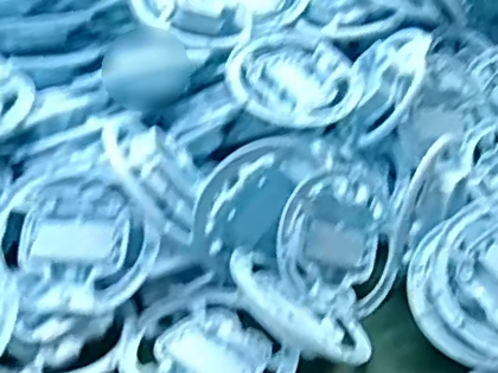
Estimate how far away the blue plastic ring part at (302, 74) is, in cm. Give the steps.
Edge pixels: (226, 82), (362, 82)
Actual size ≈ 10.9 cm
Apparent size = 362 - 226 = 136 px
Focal length ≈ 690 px
Distance from the camera = focal length · actual size / apparent size = 690 · 10.9 / 136 = 55.3 cm
